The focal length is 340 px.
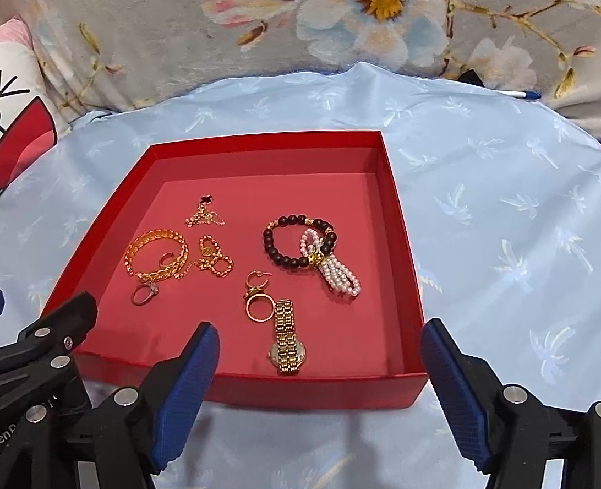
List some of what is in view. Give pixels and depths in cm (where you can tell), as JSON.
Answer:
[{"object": "gold watch", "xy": [286, 339], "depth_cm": 20.6}, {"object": "shallow red tray", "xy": [404, 256], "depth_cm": 20.7}, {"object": "beaded bracelet", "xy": [289, 240]}]

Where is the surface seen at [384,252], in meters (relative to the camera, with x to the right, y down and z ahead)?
(0.066, 0.006, 0.261)

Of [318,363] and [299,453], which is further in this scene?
[318,363]

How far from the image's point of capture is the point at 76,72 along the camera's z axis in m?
0.473

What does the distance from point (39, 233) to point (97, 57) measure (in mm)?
339

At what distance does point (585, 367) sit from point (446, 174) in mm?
229

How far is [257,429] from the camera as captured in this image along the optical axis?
0.174 meters

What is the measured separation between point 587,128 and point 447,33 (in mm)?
288

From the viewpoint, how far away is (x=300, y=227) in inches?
11.35

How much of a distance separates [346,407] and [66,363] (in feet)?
0.474

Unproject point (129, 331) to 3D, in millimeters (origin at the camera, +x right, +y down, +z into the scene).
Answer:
(-128, 64, 225)

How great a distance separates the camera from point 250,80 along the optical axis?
1.621 feet

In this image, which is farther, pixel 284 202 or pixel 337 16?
pixel 337 16

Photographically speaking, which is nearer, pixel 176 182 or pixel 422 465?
pixel 422 465

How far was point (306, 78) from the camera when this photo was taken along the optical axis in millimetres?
474

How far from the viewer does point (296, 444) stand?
0.543ft

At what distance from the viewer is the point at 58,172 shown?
15.88 inches

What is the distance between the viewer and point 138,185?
0.309 meters
